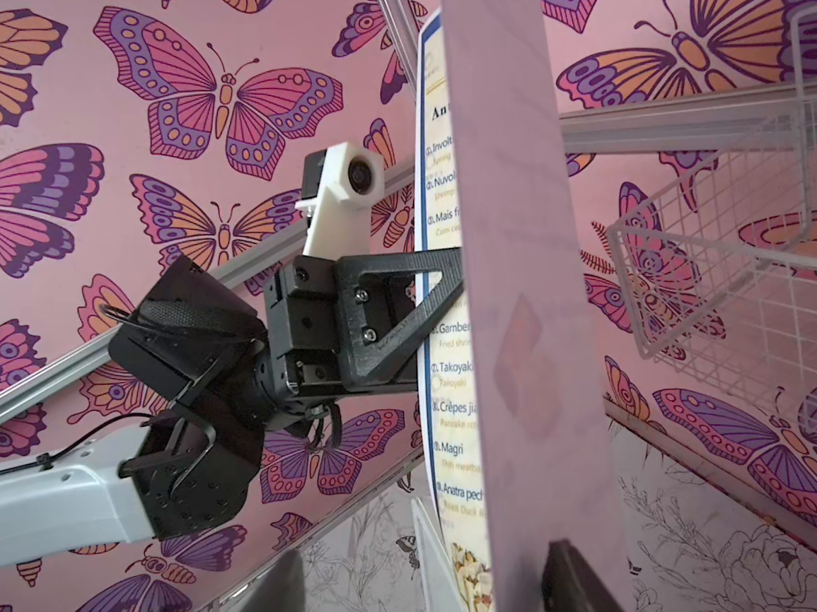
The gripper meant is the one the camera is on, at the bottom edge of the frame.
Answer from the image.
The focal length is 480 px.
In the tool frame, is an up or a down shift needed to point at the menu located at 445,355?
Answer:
down
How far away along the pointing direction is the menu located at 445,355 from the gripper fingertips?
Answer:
14.1 centimetres
